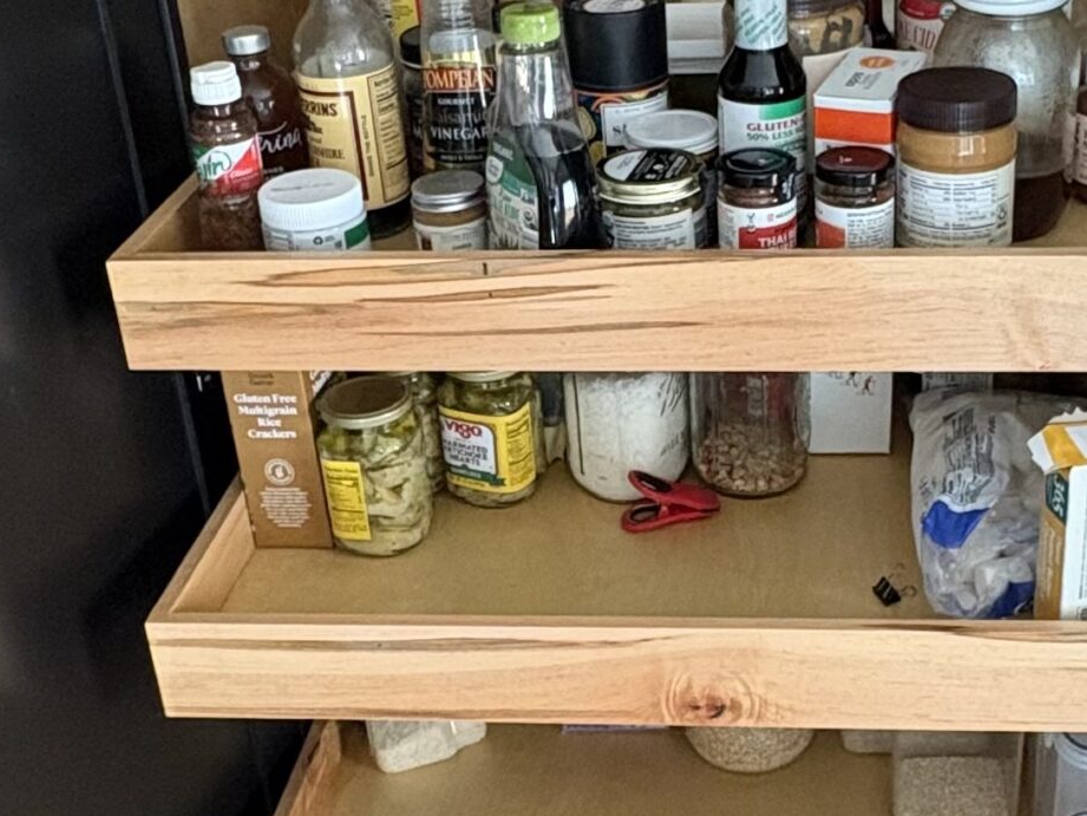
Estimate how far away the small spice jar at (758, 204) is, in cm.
92.5
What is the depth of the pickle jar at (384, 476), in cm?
110.3
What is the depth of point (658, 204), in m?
0.94
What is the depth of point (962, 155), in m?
0.91
